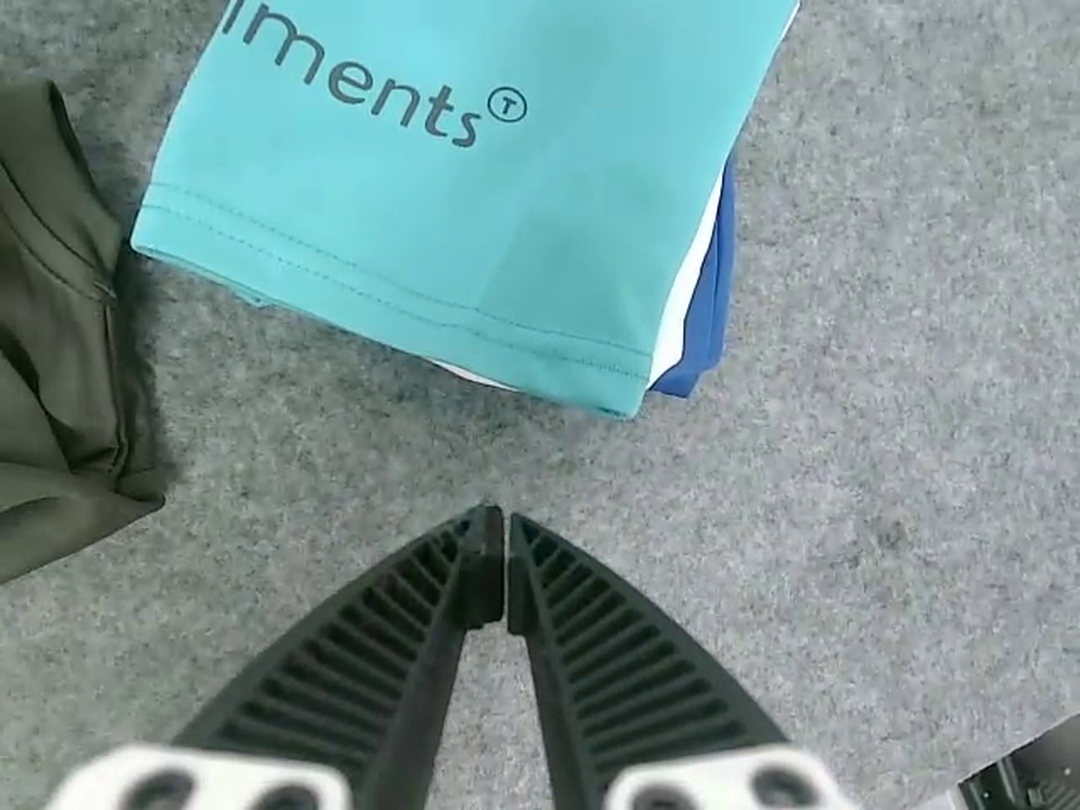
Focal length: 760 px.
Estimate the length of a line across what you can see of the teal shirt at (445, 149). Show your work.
Physical span ≈ 17.5 cm
Edges: (184, 92), (735, 214)
Span in the image = √((735 − 184)² + (214 − 92)²) = 564 px
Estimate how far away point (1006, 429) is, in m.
0.325
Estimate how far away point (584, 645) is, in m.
0.097
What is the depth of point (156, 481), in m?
0.235
